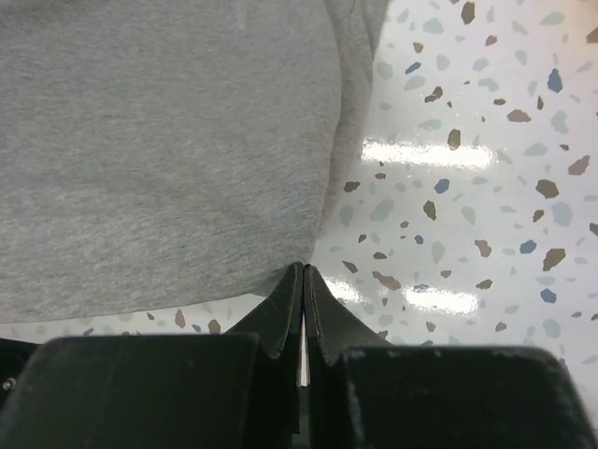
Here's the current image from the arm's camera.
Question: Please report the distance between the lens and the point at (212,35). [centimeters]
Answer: About 33.4 cm

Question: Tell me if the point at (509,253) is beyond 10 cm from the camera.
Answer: Yes

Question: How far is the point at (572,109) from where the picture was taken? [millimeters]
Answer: About 337 mm

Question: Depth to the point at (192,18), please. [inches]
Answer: About 13.1 in

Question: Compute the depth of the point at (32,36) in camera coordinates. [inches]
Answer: About 12.3 in

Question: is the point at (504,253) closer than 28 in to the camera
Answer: Yes

